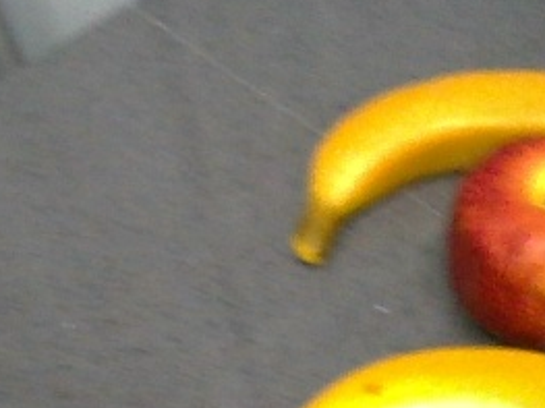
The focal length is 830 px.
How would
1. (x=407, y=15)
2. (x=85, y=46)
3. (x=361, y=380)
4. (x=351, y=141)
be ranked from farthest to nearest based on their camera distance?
1. (x=85, y=46)
2. (x=407, y=15)
3. (x=351, y=141)
4. (x=361, y=380)

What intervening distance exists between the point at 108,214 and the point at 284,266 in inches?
3.75

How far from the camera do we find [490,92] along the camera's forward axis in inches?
14.69

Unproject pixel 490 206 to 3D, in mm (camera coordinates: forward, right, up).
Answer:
(294, 71, -2)

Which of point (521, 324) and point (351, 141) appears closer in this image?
point (521, 324)

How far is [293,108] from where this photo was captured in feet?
1.453

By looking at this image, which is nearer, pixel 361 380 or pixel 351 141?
pixel 361 380

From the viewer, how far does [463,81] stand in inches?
14.91

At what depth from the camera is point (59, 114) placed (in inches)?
18.47

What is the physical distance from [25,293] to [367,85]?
204 millimetres

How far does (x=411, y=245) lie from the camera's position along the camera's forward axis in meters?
0.368

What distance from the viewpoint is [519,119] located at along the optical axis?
364mm

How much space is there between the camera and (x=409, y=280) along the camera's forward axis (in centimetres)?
35.4

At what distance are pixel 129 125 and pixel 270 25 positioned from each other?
106 mm

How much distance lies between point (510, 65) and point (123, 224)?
0.206 m

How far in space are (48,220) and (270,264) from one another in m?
0.118

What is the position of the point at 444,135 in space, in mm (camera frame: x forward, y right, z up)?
(369, 70, 27)

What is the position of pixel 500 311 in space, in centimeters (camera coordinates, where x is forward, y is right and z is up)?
(29.7, 7.6, -3.7)

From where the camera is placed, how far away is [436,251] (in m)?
0.364

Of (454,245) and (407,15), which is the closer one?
(454,245)

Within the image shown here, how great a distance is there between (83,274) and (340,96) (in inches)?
6.41

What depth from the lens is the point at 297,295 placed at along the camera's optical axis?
0.355m

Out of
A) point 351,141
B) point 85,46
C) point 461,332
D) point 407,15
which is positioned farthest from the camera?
point 85,46
